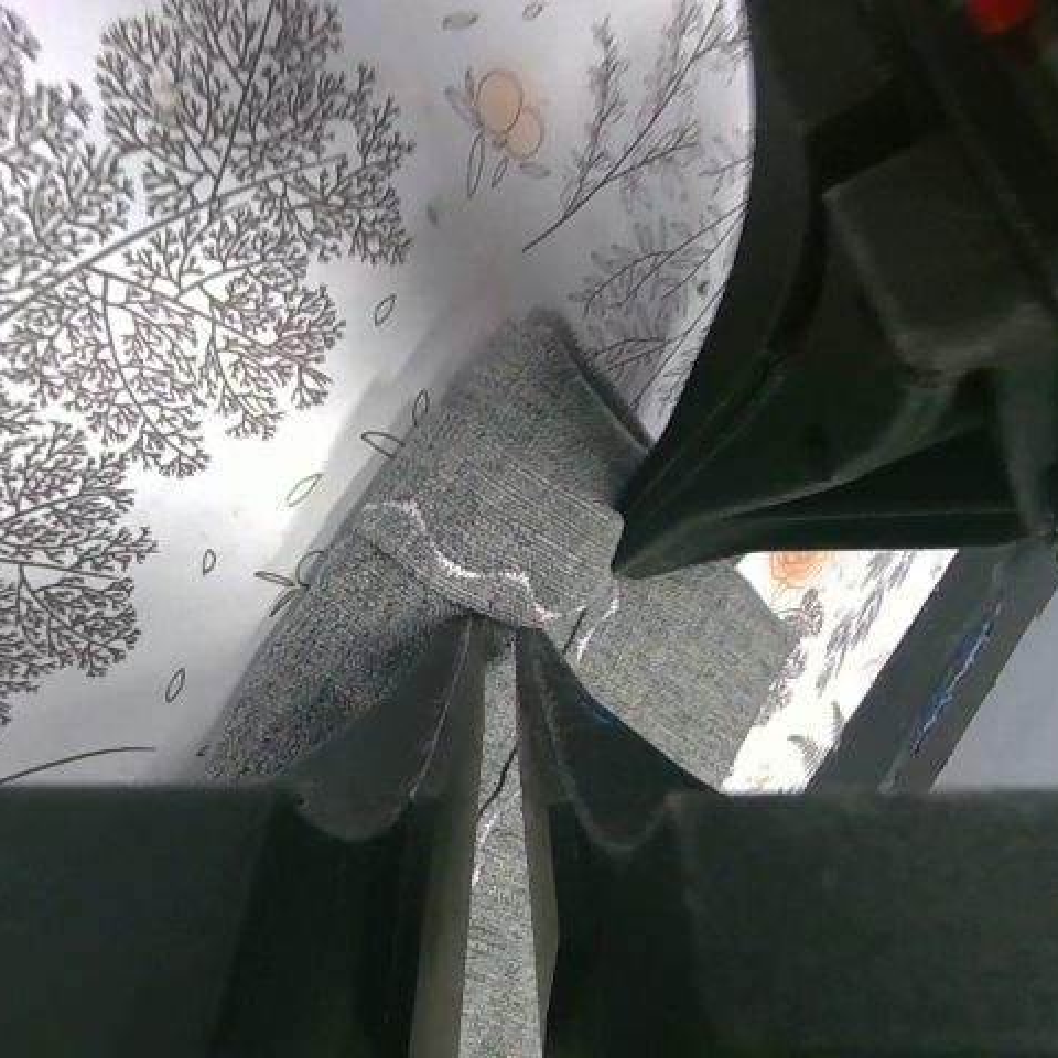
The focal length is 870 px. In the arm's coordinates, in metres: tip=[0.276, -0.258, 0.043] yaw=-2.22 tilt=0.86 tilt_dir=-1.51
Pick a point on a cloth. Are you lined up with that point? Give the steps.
Cloth: pixel (490, 519)
Spot straight below the gripper: (448, 614)
Error right in the picture ≈ 0.010 m
Error up in the picture ≈ 0.017 m
Picture right, in the arm's axes = (cos(yaw), sin(yaw)) = (cos(-2.22), sin(-2.22)) = (-0.605, -0.797)
Picture up, in the arm's axes = (-sin(yaw), cos(yaw)) = (0.797, -0.605)
Move = error right × picture right + error up × picture up = 0.010 × (-0.605, -0.797) + 0.017 × (0.797, -0.605) = (0.007, -0.018) m
Goal = tip + move = (0.276, -0.258) + (0.007, -0.018) = (0.283, -0.276) m
Distance to move = √(0.007² + (-0.018)²) = 0.019 m
Lined up (within 0.02 m)? 0.019 < 0.02, so yes
